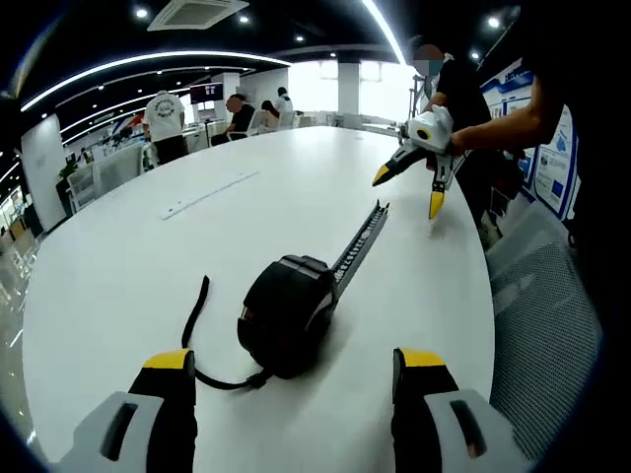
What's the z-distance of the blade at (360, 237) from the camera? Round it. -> About 0.30 m
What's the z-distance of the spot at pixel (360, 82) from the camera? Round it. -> About 4.00 m
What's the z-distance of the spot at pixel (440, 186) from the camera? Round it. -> About 0.31 m
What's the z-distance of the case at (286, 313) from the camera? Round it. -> About 0.12 m
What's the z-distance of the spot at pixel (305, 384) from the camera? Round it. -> About 0.15 m
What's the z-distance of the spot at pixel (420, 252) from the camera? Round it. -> About 0.28 m
